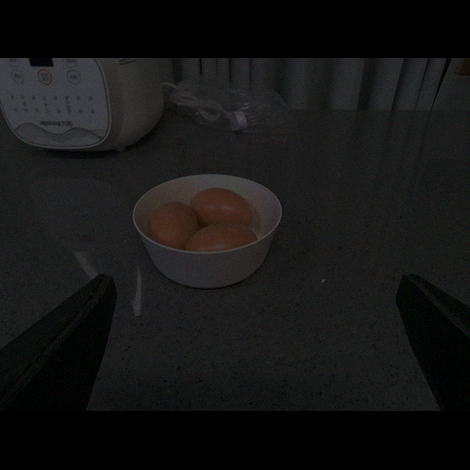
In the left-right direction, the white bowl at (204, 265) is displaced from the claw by 20 millimetres left.
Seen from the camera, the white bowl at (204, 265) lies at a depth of 238 millimetres.
